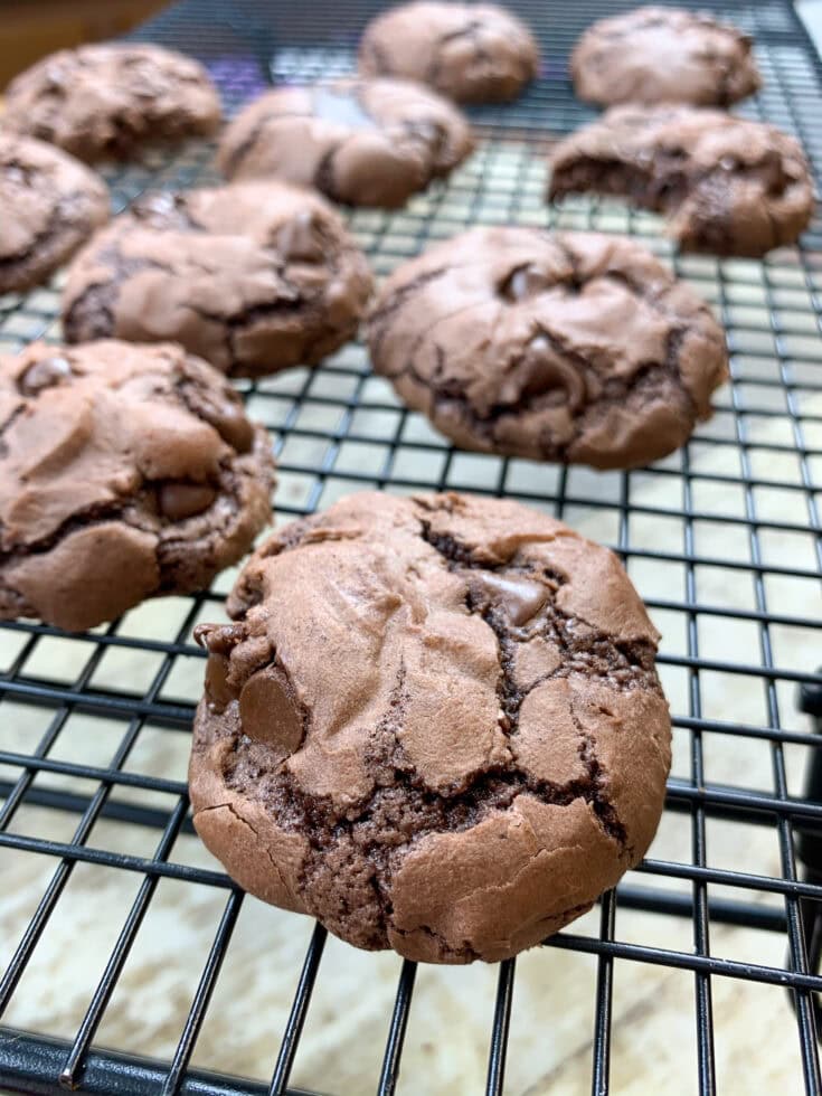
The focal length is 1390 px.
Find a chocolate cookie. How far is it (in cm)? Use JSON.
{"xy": [432, 725], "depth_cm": 19.3}
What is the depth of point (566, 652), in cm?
20.6
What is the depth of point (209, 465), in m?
0.240
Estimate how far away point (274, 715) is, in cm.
19.8
